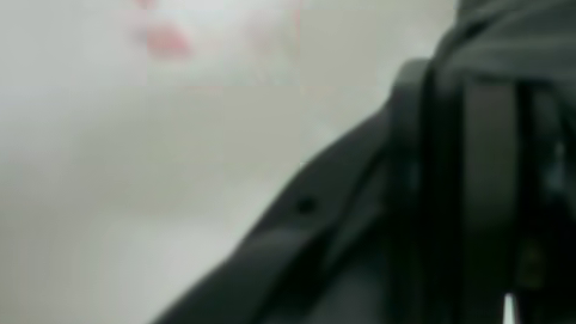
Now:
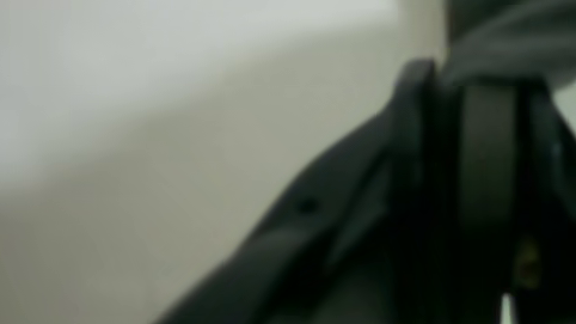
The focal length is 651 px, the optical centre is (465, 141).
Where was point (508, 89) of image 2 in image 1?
on the gripper
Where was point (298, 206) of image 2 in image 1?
on the gripper
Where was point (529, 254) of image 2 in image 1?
on the gripper
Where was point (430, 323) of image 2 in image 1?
on the gripper
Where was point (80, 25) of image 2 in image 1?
out of view
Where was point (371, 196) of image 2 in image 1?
on the gripper
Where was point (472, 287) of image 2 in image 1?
on the gripper
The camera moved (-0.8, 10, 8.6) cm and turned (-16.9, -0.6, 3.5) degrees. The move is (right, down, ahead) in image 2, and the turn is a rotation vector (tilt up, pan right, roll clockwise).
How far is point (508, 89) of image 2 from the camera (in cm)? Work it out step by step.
Same point in image 1: it moves with the camera, so can't triangulate
Estimated depth: about 9.7 cm
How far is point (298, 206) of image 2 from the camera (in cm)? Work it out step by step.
Same point in image 1: it moves with the camera, so can't triangulate
Estimated depth: about 8.5 cm
